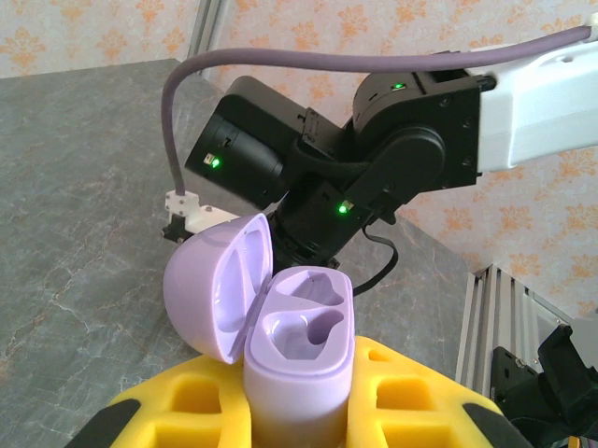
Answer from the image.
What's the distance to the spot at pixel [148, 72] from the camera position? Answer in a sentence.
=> The photo places the spot at pixel [148, 72] at a depth of 66.1 cm.
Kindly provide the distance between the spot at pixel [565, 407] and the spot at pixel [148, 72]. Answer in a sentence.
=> From the spot at pixel [565, 407] to the spot at pixel [148, 72] it is 76.1 cm.
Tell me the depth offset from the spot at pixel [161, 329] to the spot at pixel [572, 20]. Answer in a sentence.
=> The spot at pixel [572, 20] is more remote from the camera than the spot at pixel [161, 329] by 16.3 cm.
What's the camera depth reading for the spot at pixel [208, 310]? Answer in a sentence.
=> The spot at pixel [208, 310] appears at a camera distance of 6.7 cm.
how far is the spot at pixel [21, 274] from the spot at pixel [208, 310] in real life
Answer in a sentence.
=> The distance from the spot at pixel [208, 310] to the spot at pixel [21, 274] is 33.8 cm.
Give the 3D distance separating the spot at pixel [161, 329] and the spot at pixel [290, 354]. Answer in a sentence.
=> distance from the spot at pixel [161, 329] to the spot at pixel [290, 354] is roughly 30.1 cm
